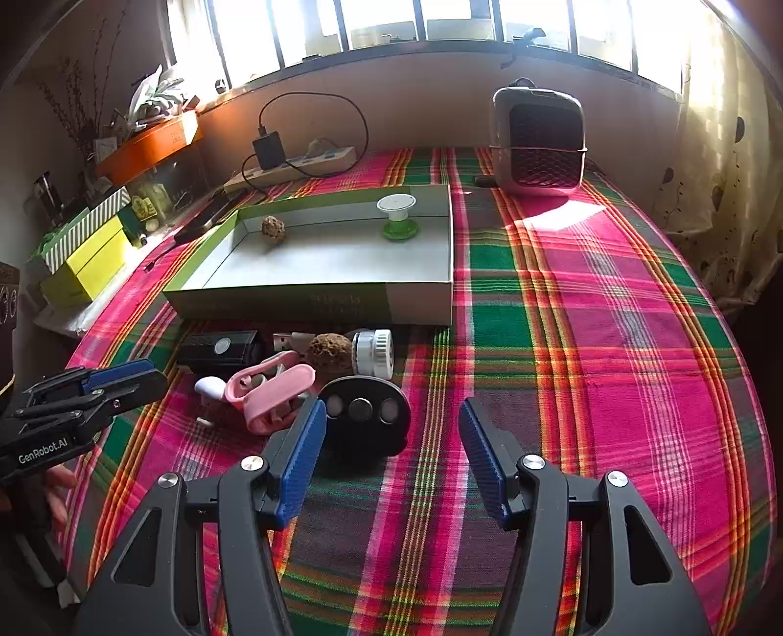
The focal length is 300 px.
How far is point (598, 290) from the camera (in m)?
0.19
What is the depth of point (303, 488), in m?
0.08
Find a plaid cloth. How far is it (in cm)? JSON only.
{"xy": [588, 338], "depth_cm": 16.4}
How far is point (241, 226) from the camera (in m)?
0.31
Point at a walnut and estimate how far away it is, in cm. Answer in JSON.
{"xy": [327, 352], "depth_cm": 15.4}
